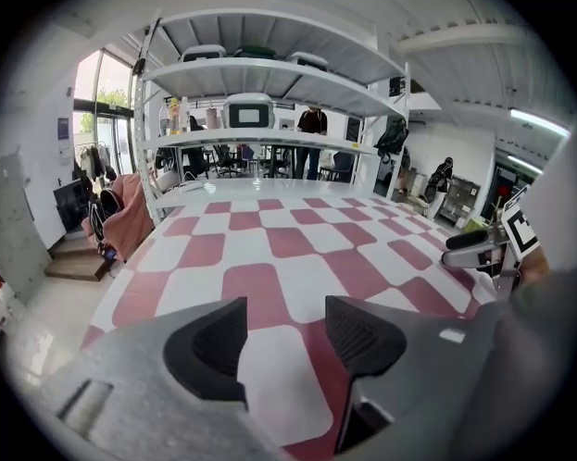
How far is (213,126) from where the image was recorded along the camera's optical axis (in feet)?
2.97

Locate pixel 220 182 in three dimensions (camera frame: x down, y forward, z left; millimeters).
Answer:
(-399, 1070, 565)

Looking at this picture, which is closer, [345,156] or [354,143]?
[354,143]

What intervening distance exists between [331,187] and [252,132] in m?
0.82

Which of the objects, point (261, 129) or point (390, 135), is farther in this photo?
point (390, 135)

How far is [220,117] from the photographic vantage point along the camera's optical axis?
2.112ft

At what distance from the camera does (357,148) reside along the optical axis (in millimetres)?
867

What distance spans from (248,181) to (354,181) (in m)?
1.31

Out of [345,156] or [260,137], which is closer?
[260,137]

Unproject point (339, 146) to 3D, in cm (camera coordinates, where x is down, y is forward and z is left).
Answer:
(-60.2, 88.1, -36.4)

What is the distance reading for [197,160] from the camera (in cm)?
161.6

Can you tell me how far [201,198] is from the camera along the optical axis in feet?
2.34

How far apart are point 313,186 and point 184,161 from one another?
5.800 ft

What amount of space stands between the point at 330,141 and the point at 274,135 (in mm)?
367

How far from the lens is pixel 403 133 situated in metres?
0.83

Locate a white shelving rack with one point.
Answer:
[272, 80]

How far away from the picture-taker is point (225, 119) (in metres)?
0.65

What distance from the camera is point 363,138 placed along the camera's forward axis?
1382 mm
